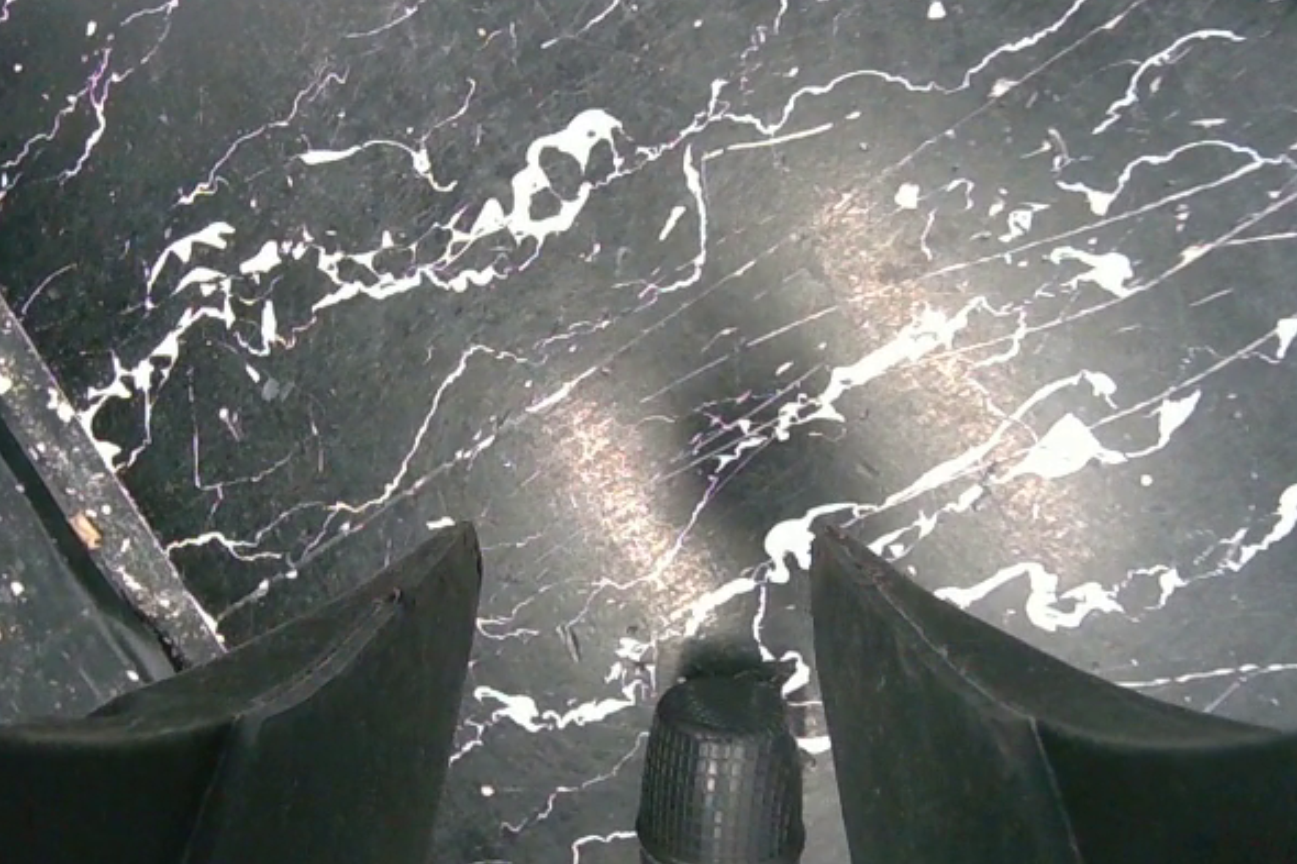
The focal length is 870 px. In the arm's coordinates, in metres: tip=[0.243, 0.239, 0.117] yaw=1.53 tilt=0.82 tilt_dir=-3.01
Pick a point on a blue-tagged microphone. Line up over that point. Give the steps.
Blue-tagged microphone: pixel (719, 803)
Spot straight below the gripper: (707, 480)
Error right in the image ≈ 0.008 m
Error up in the image ≈ -0.077 m
Image right, in the arm's axes = (cos(yaw), sin(yaw)) = (cos(1.53), sin(1.53)) = (0.041, 0.999)
Image up, in the arm's axes = (-sin(yaw), cos(yaw)) = (-0.999, 0.041)
Move = error right * image right + error up * image up = 0.008 * (0.041, 0.999) + (-0.077) * (-0.999, 0.041) = (0.077, 0.005) m
Target = tip + move = (0.243, 0.239) + (0.077, 0.005) = (0.320, 0.244) m
Length of the move = sqrt(0.077^2 + 0.005^2) = 0.077 m
Lined up before the move (within 0.02 m)? 0.077 >= 0.02, so no
